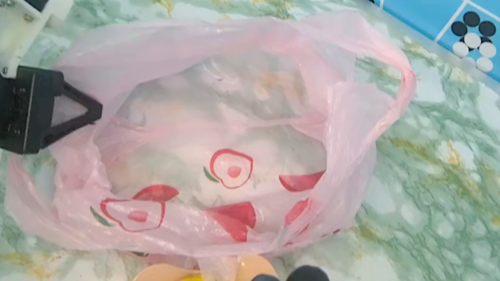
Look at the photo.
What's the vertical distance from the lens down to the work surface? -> It's 0.475 meters up.
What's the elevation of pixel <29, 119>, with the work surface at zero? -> It's 0.152 meters up.
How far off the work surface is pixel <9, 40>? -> It's 0.173 meters up.
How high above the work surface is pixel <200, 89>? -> Its height is 0.000 meters.
